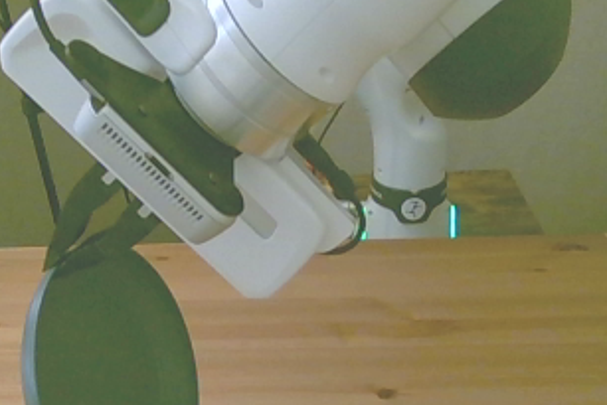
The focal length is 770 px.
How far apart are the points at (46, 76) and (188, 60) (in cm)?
9.3
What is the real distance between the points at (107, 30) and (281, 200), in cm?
12.3
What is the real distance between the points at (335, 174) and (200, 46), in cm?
10.2
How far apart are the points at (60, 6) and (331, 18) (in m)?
0.139
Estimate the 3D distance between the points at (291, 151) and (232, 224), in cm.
5.3
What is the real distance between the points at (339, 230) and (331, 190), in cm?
2.5
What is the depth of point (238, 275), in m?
0.454
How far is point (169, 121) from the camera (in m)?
0.412
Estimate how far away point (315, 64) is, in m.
0.355
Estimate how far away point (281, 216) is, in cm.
42.9
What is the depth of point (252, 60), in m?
0.354
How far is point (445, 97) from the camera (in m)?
0.435
